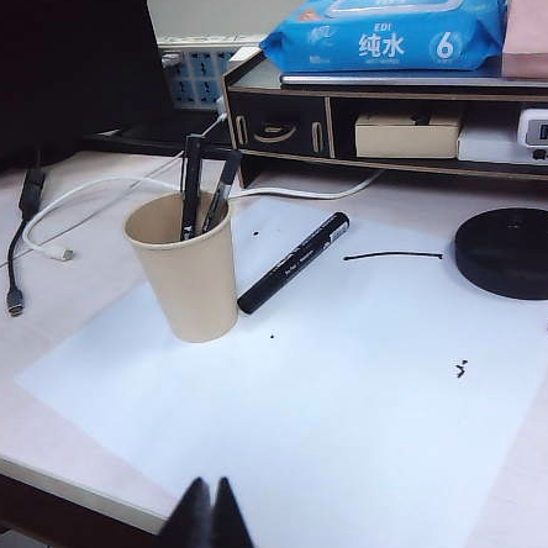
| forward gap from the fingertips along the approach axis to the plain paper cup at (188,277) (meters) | 0.25 |
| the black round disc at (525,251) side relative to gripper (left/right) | right |
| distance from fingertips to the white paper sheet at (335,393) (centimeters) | 27 |
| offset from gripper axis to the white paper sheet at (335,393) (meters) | 0.05 to the right / 0.17 down |
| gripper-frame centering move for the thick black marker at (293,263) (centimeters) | 2 to the right / 15 down |
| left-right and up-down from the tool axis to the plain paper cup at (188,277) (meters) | 0.05 to the left / 0.12 down |
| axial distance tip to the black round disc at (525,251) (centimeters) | 32 |
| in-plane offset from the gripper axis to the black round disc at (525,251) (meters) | 0.20 to the right / 0.14 down |
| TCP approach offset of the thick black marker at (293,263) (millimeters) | 329 |
